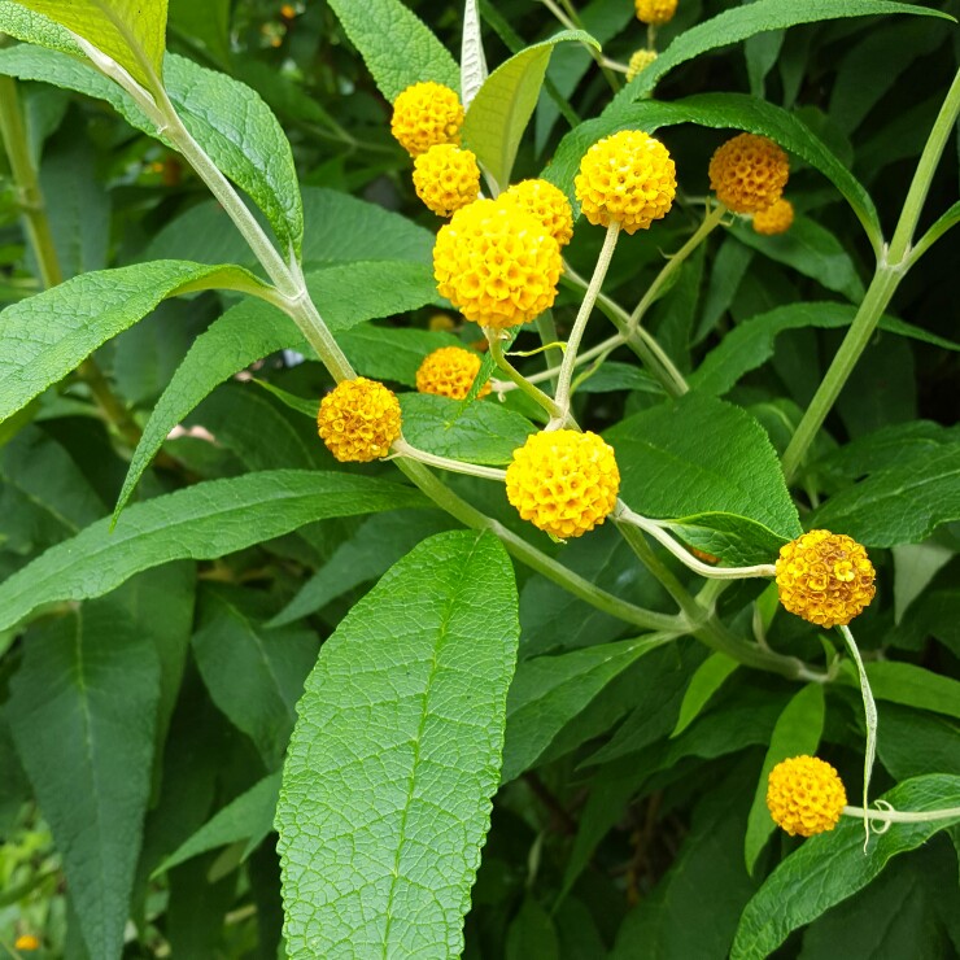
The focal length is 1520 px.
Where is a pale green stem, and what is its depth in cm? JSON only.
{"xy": [877, 287], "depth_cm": 30.7}
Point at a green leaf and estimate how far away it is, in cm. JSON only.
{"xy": [401, 758], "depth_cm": 24.2}
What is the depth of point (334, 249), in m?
0.40
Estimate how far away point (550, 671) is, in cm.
32.6
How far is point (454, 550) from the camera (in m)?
0.28
